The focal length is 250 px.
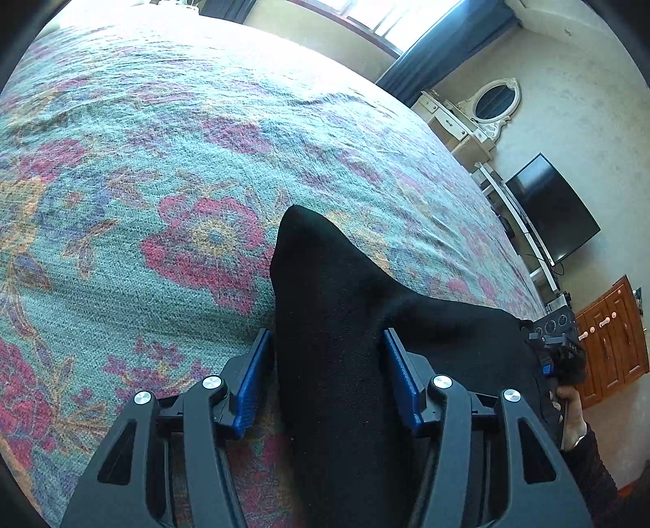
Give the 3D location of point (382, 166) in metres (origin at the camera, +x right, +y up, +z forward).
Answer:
(0.079, 0.146, 0.320)

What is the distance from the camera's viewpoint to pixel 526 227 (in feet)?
4.64

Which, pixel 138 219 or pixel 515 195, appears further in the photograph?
pixel 515 195

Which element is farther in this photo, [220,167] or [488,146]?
[488,146]

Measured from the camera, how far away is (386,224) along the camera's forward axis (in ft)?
0.74

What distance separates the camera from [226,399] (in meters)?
0.07

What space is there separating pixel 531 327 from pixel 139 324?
37.8 centimetres

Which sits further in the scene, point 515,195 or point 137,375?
point 515,195

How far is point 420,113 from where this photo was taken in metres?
2.31

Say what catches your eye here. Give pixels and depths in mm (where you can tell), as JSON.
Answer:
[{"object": "television", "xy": [552, 211]}, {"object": "floral bedspread", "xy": [162, 162], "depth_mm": 127}, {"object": "dresser", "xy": [459, 126], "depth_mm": 1828}, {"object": "window", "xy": [365, 20]}]

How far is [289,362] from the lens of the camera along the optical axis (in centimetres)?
10.0

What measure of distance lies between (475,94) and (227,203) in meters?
3.35

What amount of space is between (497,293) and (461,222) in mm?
148

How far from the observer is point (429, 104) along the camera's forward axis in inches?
85.62

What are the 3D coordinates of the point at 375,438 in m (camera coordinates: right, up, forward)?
(0.021, -0.070, 0.085)

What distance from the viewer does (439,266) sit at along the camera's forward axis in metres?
0.25

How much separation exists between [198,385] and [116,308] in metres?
0.05

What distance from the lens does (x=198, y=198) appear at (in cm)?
12.9
